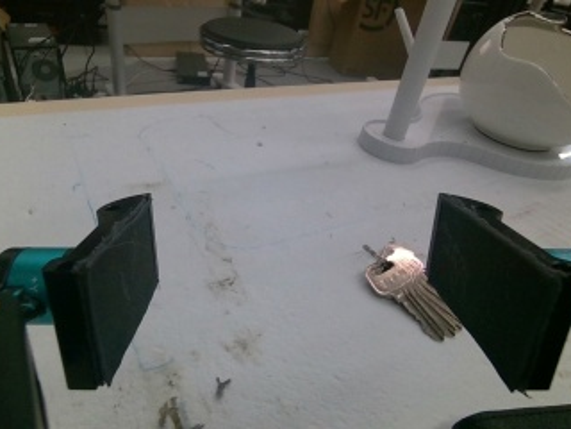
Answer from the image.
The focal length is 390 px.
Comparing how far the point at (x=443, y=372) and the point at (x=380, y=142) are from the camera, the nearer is the point at (x=443, y=372).
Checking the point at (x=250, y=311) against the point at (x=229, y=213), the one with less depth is the point at (x=250, y=311).
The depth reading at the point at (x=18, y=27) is 136.6 centimeters.
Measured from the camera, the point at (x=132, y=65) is 206.2 centimeters away.
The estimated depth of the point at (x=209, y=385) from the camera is 15.4 centimeters.
